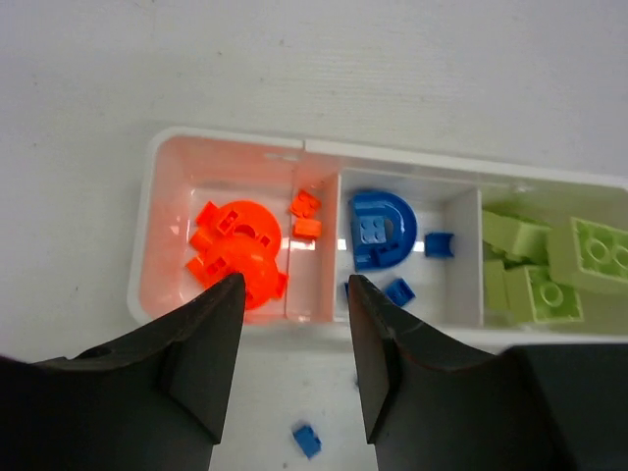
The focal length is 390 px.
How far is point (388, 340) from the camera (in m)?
0.083
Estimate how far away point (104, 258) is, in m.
0.231
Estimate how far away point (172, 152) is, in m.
0.197
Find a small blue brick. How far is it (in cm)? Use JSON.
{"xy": [304, 434], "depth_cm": 22.6}
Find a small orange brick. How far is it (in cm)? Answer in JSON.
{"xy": [308, 230], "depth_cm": 23.6}
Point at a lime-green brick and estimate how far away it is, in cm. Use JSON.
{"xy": [537, 299], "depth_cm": 21.8}
